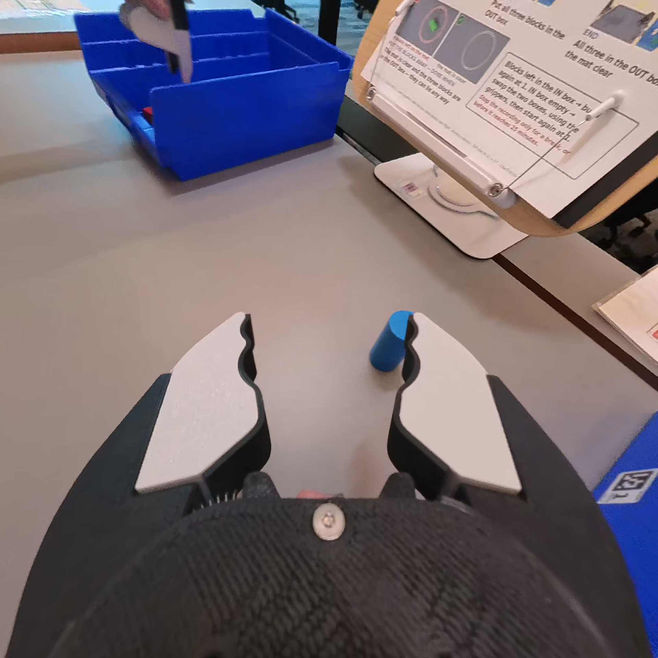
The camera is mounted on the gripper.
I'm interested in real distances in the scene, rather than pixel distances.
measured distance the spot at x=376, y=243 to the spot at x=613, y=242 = 2057 mm
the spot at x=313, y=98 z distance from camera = 384 mm
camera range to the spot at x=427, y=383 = 85 mm
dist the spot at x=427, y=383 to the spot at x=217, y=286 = 253 mm
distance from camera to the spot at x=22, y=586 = 158 mm
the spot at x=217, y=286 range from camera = 284 mm
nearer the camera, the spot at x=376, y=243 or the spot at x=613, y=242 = The spot at x=376, y=243
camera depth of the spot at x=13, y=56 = 460 mm
